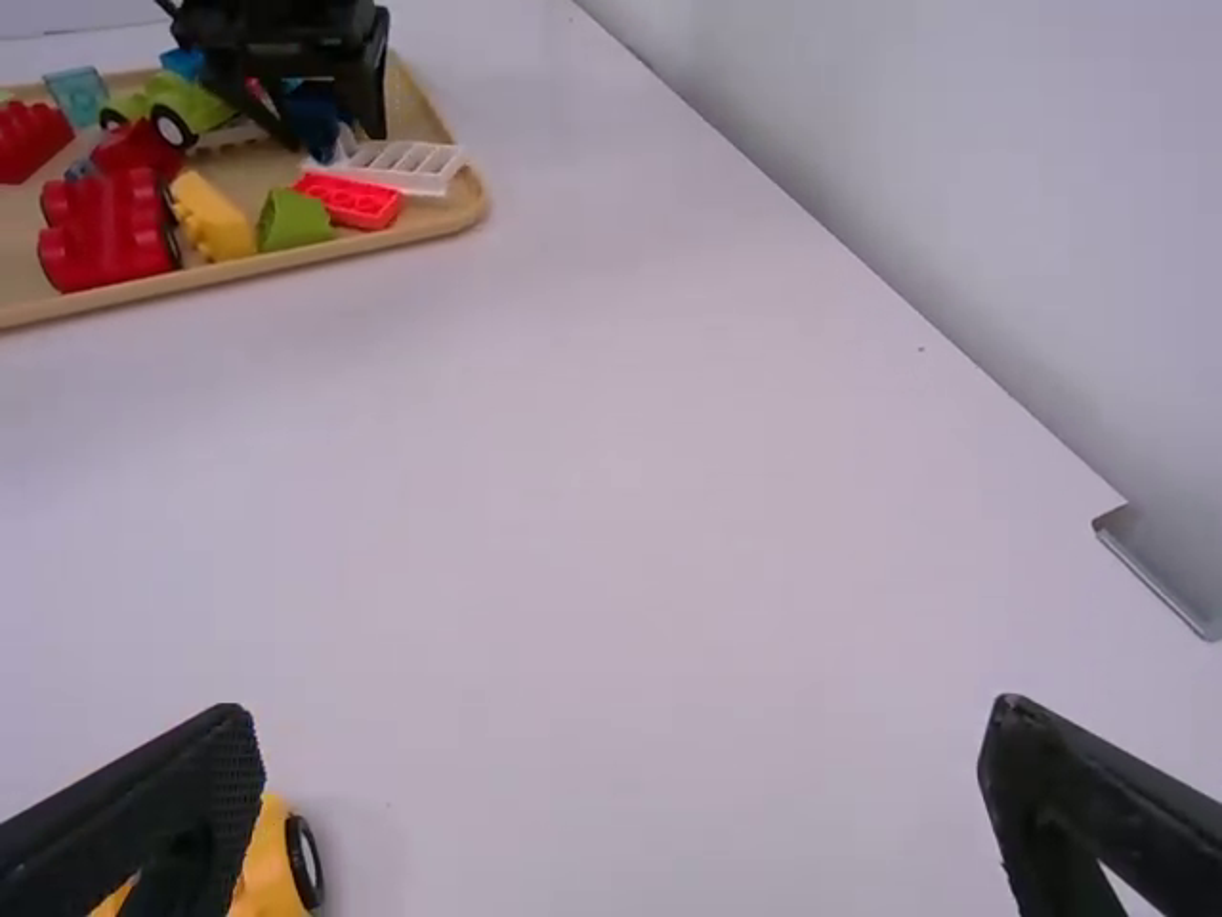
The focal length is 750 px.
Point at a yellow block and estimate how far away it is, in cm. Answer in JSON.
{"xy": [214, 224], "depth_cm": 40.3}
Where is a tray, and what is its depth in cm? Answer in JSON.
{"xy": [249, 170], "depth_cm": 48.6}
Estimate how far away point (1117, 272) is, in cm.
34.3
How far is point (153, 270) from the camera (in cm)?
39.6
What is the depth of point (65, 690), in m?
0.266
